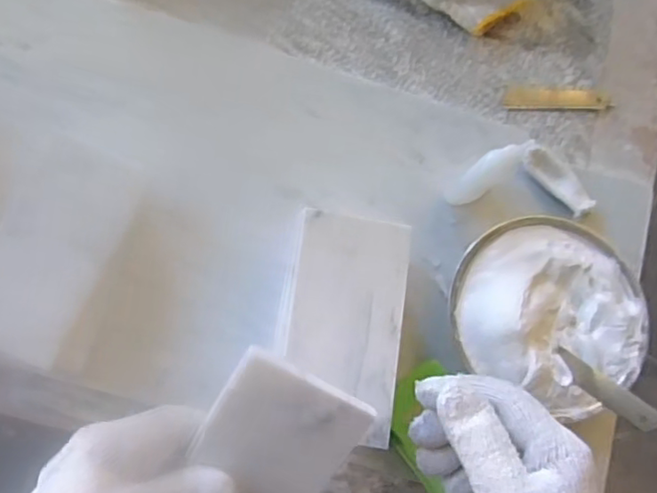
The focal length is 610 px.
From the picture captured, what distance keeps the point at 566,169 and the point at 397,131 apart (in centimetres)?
14.3

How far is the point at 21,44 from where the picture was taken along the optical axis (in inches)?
18.57

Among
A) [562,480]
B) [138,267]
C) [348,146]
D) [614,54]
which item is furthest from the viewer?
[614,54]

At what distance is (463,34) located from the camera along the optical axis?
0.569m

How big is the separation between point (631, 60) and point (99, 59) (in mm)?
468

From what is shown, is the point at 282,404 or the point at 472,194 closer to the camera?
the point at 282,404

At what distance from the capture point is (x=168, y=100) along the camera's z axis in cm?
48.6

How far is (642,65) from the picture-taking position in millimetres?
600

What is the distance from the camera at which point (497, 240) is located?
47.3 centimetres

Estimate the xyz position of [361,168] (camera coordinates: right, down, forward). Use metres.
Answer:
(0.024, -0.060, 0.500)

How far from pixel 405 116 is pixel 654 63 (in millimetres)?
243

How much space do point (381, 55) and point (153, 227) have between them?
0.250 metres

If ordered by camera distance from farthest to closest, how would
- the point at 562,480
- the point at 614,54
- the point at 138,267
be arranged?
the point at 614,54
the point at 138,267
the point at 562,480

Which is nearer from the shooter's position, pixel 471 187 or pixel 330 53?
pixel 471 187

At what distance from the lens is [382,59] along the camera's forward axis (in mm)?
548

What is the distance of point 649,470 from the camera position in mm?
1420

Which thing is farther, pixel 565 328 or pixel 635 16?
pixel 635 16

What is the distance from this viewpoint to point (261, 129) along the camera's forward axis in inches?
19.57

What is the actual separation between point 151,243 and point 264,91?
0.159m

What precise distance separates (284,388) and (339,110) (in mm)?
281

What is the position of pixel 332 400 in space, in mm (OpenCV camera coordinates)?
(2, 82, 315)

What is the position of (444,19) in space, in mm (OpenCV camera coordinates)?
(97, -195, 569)

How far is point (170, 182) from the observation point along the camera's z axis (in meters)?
0.460
